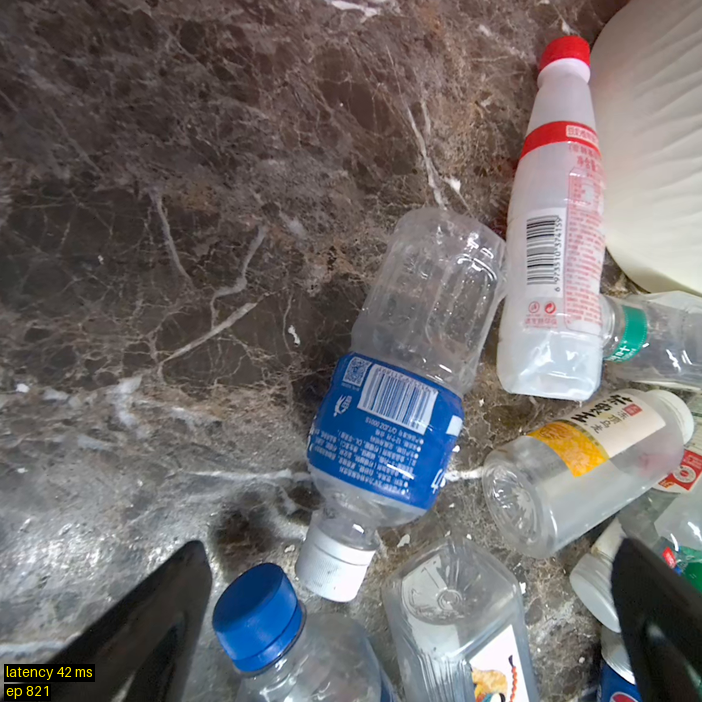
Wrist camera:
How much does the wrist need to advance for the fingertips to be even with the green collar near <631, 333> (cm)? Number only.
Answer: 16.4
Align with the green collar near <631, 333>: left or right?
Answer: right
